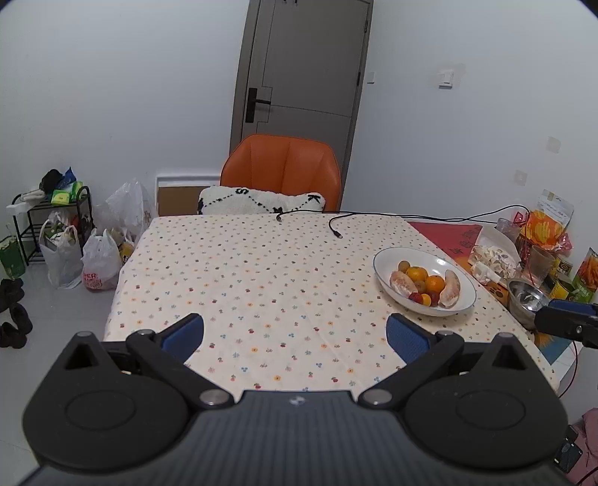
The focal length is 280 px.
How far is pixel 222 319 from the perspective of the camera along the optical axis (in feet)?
1.199

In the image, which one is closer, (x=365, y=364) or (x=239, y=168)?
(x=365, y=364)

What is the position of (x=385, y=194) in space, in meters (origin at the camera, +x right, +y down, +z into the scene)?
(0.549, -0.344, 1.645)

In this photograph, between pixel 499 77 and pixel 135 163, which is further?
pixel 135 163

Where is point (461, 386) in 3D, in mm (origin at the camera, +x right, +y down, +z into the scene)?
(42, 35, 56)

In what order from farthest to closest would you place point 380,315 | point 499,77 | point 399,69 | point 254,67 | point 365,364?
point 254,67
point 399,69
point 499,77
point 380,315
point 365,364

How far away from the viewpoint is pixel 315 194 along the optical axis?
1.052 meters

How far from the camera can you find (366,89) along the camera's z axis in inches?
67.80

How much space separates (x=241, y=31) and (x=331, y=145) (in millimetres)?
1054

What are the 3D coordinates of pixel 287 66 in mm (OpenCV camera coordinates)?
(-62, -1218, 1561)

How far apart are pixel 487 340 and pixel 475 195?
885 mm

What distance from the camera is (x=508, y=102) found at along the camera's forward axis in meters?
0.766

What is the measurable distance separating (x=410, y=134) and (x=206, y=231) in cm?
130.3

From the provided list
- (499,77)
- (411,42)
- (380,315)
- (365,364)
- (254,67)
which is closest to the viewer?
(365,364)

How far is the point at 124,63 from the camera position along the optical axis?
1.201 meters

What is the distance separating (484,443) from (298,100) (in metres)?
1.975

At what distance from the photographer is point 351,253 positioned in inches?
23.27

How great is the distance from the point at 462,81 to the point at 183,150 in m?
1.677

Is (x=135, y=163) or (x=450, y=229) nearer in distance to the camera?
(x=450, y=229)

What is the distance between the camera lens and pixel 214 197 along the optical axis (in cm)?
100.2

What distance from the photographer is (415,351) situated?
0.341 feet

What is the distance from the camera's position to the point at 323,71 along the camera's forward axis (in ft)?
5.398

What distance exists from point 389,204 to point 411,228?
35.51 inches
